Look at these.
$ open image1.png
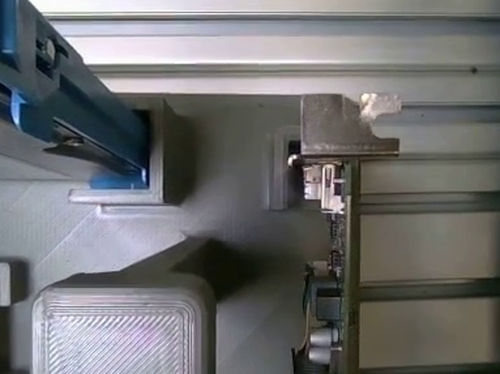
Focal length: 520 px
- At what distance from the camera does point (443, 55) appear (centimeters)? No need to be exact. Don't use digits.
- twenty-three centimetres
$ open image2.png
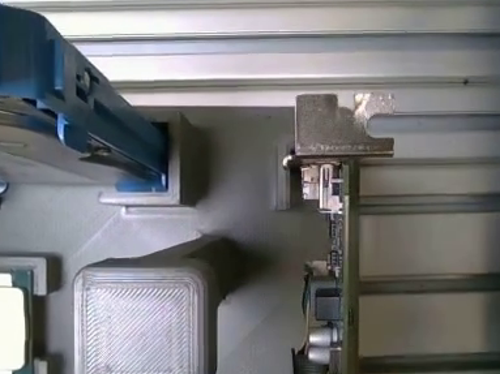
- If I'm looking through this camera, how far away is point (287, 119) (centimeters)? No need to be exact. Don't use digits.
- twenty-five centimetres
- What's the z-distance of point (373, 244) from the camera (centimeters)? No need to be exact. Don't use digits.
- twenty-five centimetres
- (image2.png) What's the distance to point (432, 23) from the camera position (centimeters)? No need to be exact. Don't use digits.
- twenty-five centimetres
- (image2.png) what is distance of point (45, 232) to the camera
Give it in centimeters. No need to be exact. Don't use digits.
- twenty-five centimetres
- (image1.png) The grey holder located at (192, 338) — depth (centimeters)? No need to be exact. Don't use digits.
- eight centimetres
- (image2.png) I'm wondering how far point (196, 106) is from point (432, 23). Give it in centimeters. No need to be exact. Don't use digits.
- twelve centimetres
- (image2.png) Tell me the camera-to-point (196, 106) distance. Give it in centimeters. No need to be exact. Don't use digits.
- twenty-five centimetres
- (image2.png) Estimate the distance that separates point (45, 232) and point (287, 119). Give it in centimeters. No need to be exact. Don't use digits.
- thirteen centimetres
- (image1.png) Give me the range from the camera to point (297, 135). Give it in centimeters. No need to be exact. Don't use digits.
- eighteen centimetres
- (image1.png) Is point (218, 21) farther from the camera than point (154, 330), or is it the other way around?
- point (218, 21)
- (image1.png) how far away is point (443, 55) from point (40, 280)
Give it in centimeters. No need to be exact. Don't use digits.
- twenty centimetres
